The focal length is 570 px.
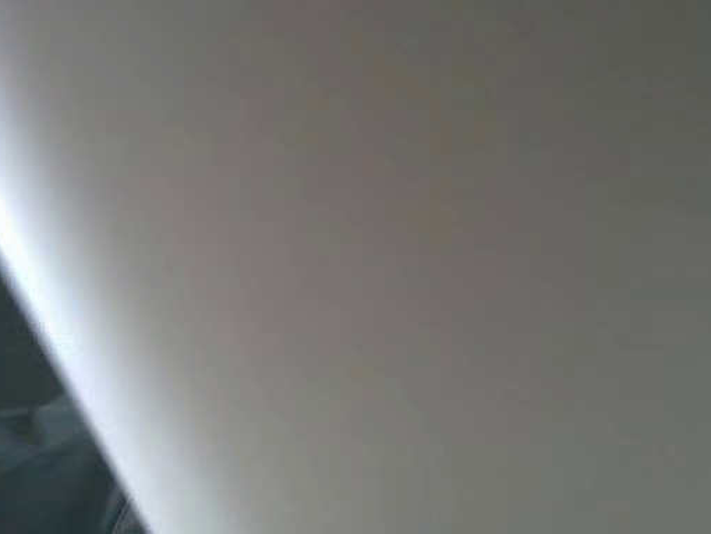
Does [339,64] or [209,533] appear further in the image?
[209,533]

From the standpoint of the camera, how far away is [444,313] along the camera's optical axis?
43mm

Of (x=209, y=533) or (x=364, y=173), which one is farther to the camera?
(x=209, y=533)

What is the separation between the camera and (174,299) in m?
0.046

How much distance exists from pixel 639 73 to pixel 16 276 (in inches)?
2.08

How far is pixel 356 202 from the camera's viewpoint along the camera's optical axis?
40 millimetres

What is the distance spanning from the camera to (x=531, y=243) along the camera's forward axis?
0.042 metres

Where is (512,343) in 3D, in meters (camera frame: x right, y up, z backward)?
(0.013, -0.006, -0.046)

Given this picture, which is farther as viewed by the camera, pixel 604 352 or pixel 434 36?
pixel 604 352

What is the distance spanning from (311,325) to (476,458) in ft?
0.064

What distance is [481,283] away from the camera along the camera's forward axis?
0.042m

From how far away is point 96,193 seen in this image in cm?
4.4

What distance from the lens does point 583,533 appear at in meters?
0.055

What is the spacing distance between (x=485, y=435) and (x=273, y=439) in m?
0.018

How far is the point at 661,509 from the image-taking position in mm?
57

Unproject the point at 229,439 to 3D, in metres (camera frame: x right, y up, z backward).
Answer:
(-0.011, -0.015, -0.050)

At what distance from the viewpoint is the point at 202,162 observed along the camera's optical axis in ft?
0.129

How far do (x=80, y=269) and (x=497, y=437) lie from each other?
0.038 m

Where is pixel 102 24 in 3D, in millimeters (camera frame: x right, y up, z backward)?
(-24, 23, -52)

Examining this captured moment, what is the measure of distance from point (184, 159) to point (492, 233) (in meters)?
0.022
